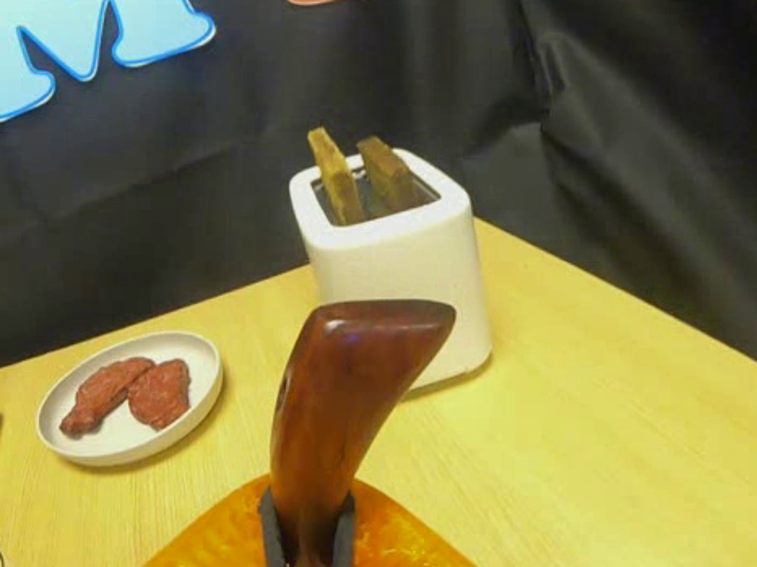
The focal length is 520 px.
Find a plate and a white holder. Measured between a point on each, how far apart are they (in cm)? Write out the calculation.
Plate: pixel (122, 441), depth ≈ 42.5 cm
White holder: pixel (405, 254), depth ≈ 33.4 cm
Offset in the image plane ≈ 29.9 cm
Depth offset = 42.5 − 33.4 = 9.1 cm
Total distance = √(offset in the image plane² + depth offset²) = √(29.9² + 9.1²) = 31.3 cm
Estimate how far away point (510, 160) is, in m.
0.843
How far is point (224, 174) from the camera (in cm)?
74.8
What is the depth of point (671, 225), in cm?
68.7
